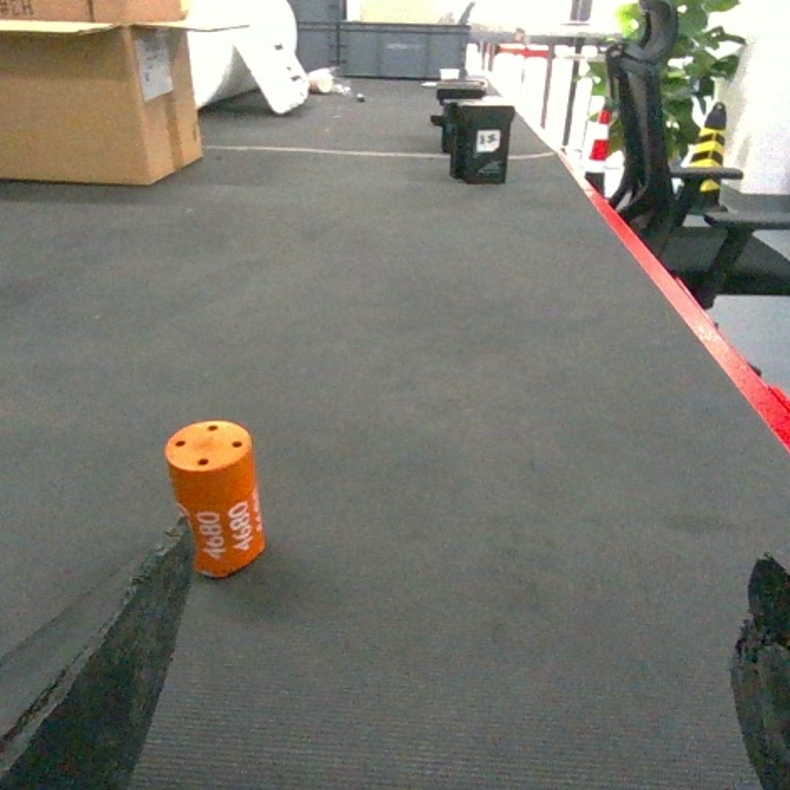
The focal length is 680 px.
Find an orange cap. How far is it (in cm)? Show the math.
Pixel: (212, 458)
Edge pixels: (203, 423), (236, 571)
Size in the image = √((236 − 203)² + (571 − 423)²) = 152 px
Actual size ≈ 8.6 cm
Depth = focal length × actual size ÷ size in the image = 680 × 8.6 ÷ 152 = 38.5 cm
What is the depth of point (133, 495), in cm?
44.7
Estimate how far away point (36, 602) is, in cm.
36.8
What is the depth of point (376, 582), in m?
0.385
